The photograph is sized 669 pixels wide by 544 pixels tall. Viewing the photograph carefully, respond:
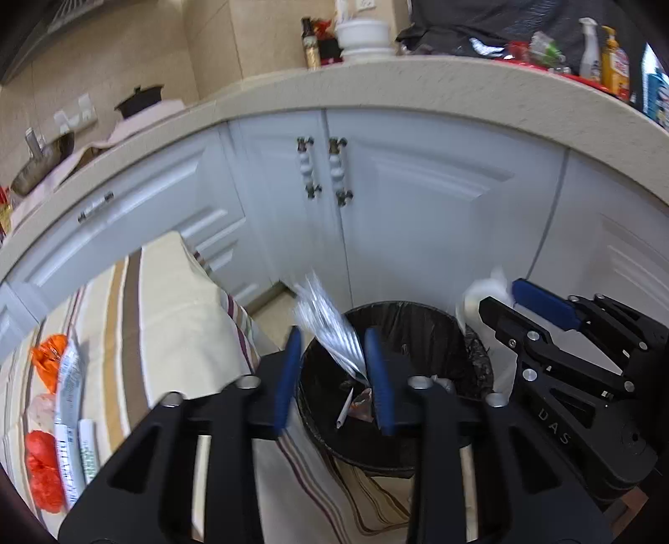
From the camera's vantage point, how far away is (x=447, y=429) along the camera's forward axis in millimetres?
56

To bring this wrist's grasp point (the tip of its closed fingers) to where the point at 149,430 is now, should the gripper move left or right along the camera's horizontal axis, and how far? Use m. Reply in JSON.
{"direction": "left", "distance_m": 0.055}

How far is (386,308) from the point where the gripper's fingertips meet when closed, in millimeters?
302

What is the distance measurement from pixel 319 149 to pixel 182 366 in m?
0.380

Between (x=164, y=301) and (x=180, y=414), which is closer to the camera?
(x=180, y=414)

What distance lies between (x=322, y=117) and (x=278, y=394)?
39.7 centimetres

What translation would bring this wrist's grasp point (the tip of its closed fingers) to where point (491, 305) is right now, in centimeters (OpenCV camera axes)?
(9.5, -1.3, 0.6)

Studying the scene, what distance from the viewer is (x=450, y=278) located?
36.7 cm

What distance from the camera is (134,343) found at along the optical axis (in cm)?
19.2

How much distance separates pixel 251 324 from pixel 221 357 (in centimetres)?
12.3

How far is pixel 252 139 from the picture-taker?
55.1cm

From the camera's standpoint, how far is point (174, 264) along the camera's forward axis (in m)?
0.285

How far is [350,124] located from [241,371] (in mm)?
344

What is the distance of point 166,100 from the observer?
77.5cm

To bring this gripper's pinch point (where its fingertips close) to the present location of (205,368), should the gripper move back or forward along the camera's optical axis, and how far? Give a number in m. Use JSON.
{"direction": "forward", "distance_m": 0.039}

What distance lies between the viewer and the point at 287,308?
1.002m

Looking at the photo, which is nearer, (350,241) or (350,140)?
(350,140)

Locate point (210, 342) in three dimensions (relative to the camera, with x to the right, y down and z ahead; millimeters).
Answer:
(-106, 60, 194)

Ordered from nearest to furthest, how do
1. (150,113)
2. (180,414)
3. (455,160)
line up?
(180,414) < (455,160) < (150,113)

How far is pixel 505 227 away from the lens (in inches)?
10.06

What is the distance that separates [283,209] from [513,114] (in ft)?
1.833

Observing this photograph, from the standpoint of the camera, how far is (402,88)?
0.715ft

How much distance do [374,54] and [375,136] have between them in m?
0.525

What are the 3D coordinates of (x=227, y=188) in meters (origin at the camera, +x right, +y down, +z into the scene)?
(-0.320, -0.242, 0.690)

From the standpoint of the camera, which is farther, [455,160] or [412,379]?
[455,160]

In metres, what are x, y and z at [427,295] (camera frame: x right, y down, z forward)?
(0.158, 0.043, 0.425)

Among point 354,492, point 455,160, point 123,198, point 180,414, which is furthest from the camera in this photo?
point 123,198
